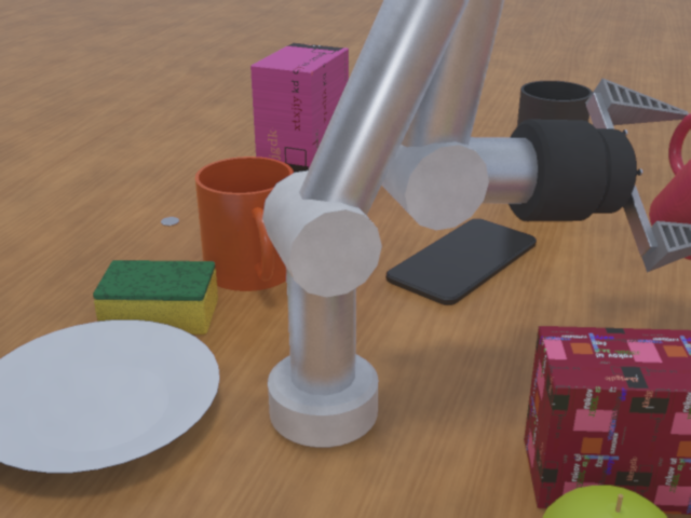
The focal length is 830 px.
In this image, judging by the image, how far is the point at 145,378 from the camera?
2.066 ft

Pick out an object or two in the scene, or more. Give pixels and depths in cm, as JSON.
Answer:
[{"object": "sponge", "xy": [159, 294], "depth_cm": 67.1}, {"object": "plate", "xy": [102, 394], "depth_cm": 61.3}, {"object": "phone", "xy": [460, 261], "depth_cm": 78.1}, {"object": "mug", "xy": [240, 221], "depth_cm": 71.7}]

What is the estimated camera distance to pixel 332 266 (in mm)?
503

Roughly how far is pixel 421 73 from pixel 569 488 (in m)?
0.27

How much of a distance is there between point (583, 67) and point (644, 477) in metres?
1.03

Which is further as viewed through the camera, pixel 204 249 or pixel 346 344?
pixel 204 249

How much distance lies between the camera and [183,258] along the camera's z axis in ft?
2.64

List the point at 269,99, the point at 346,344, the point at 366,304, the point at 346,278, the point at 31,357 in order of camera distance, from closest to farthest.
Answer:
1. the point at 346,278
2. the point at 346,344
3. the point at 31,357
4. the point at 366,304
5. the point at 269,99

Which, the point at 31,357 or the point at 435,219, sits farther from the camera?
the point at 31,357

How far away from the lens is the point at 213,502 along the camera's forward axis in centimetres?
52.2

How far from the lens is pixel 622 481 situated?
1.645ft

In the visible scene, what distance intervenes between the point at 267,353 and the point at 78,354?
5.78 inches

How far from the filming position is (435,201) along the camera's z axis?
535 mm

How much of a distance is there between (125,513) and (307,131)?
42.8 centimetres

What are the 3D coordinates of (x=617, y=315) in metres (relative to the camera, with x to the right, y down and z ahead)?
(0.233, 0.049, 0.713)

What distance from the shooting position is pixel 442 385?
62.7cm

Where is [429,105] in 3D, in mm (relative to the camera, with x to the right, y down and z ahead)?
(52, -95, 514)

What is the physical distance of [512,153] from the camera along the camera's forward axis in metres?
0.55
